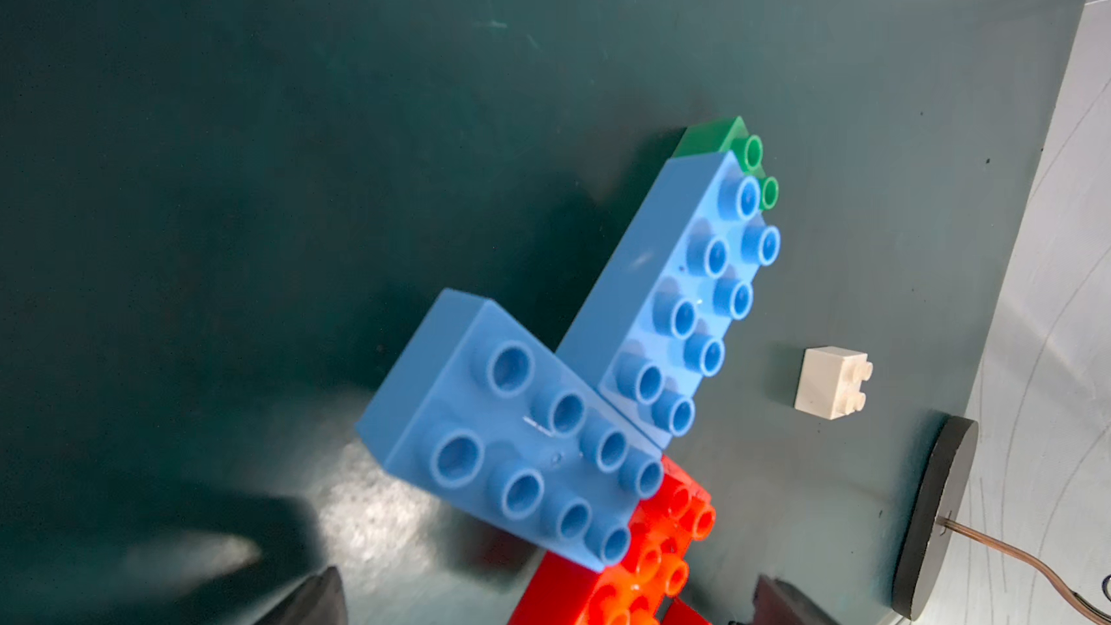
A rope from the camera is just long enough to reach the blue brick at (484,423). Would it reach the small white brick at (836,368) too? no
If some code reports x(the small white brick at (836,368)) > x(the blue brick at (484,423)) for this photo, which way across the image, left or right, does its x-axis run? right
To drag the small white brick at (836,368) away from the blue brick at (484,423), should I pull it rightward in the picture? yes
